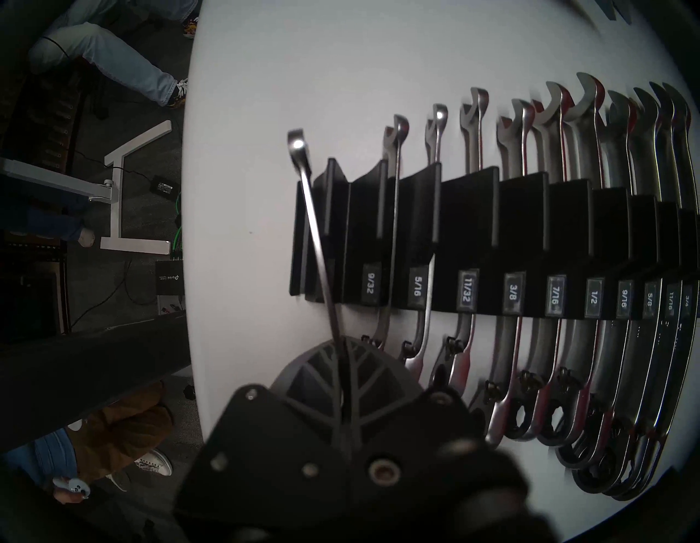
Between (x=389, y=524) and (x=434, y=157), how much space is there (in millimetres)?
132

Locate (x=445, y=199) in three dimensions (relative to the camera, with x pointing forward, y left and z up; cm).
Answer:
(10.5, -4.1, 2.8)

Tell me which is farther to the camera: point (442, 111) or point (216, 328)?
point (216, 328)

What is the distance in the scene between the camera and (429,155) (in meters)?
0.12

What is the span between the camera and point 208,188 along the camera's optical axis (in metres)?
0.14

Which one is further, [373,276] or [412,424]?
[373,276]

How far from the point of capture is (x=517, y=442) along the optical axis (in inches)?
4.63

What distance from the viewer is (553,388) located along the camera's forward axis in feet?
0.35

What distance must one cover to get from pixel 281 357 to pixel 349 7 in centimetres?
20.2

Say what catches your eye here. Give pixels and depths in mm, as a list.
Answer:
- slim wrench (316, 242): 105 mm

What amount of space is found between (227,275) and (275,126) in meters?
0.08

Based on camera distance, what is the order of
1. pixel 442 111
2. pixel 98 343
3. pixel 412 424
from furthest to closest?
pixel 98 343 → pixel 442 111 → pixel 412 424

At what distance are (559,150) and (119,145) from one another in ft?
5.78

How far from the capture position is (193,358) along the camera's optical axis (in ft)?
0.46

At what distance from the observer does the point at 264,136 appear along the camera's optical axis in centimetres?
13.6

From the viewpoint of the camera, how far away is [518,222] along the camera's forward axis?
95 millimetres

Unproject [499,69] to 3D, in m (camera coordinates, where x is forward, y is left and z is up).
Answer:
(0.122, -0.082, 0.106)

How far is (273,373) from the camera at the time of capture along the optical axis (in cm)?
13.3
